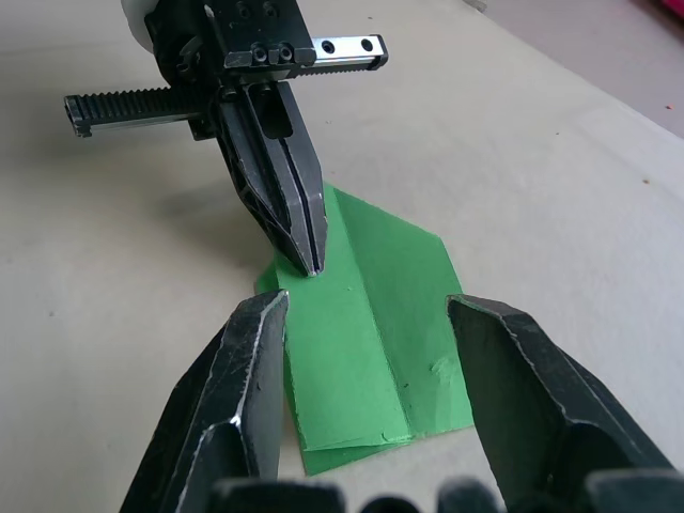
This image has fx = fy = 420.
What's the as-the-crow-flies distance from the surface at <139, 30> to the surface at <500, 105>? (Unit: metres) approx. 0.193 metres
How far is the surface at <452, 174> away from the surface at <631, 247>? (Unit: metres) approx. 0.088 metres
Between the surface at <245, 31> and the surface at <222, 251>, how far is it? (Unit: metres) approx. 0.085 metres
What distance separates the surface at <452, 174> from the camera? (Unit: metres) approx. 0.212 metres
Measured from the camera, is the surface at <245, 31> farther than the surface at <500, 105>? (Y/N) N
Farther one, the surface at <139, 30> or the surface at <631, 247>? the surface at <631, 247>
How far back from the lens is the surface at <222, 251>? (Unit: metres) approx. 0.178 metres
